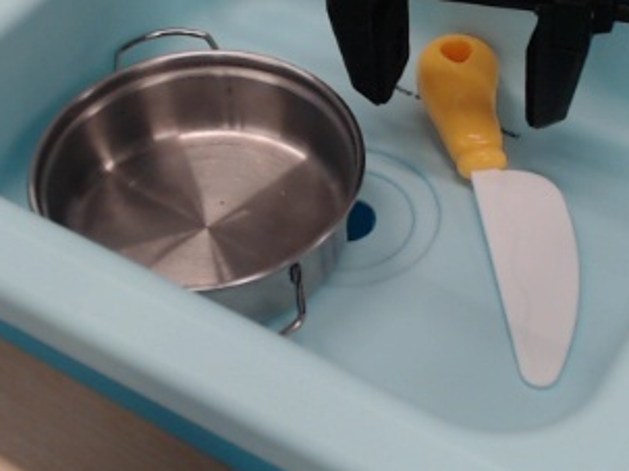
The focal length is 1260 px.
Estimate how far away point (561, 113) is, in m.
0.374
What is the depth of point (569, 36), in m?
0.353
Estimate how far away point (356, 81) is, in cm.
39.3
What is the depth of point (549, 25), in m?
0.354
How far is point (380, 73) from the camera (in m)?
0.393
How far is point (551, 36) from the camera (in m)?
0.356
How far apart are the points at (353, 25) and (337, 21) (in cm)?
0.5
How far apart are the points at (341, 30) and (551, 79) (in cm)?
6.4
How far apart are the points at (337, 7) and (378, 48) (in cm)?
2.1
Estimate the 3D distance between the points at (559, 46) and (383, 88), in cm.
6.5
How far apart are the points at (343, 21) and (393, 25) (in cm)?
2.6
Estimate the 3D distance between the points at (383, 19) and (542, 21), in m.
0.055
